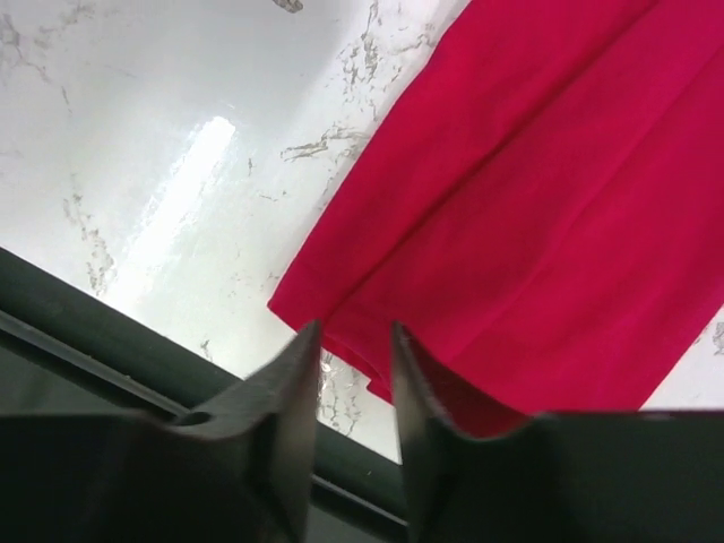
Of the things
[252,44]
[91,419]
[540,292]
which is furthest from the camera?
[540,292]

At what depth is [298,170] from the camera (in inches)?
6.98

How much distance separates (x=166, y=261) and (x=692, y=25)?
0.23 meters

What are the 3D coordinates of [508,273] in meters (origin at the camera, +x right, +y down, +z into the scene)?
(0.060, 0.000, 0.178)

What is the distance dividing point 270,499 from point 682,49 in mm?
211

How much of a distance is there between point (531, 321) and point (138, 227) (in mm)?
169

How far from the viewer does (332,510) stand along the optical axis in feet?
0.69

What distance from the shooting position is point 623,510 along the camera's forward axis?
3.0cm

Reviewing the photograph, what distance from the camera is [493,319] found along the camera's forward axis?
0.18 meters

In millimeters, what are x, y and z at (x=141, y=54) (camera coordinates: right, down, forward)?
(-81, -81, 163)

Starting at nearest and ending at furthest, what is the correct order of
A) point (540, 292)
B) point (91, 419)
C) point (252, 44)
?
point (91, 419), point (252, 44), point (540, 292)

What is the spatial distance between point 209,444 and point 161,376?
0.549ft

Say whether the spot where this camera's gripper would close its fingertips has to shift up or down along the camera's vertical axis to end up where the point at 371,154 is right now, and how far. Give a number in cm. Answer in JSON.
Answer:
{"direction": "up", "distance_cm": 6.7}

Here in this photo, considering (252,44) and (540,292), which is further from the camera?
(540,292)

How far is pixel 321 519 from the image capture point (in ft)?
0.69

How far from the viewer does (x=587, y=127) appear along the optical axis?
0.17m

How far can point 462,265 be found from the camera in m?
0.18

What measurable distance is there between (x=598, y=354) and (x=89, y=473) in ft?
0.69

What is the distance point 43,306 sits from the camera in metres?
0.18

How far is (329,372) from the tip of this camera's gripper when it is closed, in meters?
0.05

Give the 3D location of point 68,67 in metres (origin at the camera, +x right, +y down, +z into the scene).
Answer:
(-0.108, -0.076, 0.161)

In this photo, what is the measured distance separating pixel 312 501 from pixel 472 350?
0.342ft

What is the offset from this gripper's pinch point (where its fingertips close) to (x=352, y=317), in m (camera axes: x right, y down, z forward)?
(-0.001, -0.003, 0.030)

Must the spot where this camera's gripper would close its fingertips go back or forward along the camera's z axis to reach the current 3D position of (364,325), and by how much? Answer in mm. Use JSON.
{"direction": "forward", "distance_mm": 30}

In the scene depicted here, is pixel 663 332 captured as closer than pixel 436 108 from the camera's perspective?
No

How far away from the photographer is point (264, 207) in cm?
17.9

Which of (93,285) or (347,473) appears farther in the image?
(347,473)
